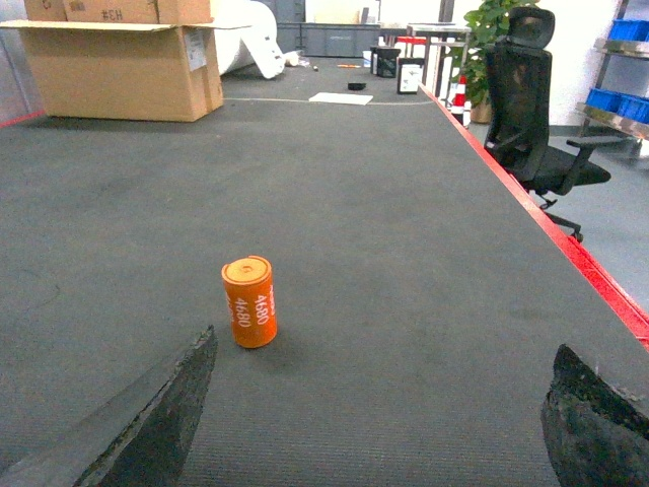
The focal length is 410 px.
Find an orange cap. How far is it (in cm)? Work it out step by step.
Pixel: (250, 301)
Endpoints: (243, 257), (260, 346)
Size in the image = √((260 − 243)² + (346 − 257)²) = 91 px
Real size ≈ 8.9 cm
Distance = focal length × real size ÷ size in the image = 410 × 8.9 ÷ 91 = 40.1 cm
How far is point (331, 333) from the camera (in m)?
0.422
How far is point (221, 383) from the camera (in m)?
0.365
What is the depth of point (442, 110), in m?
1.366
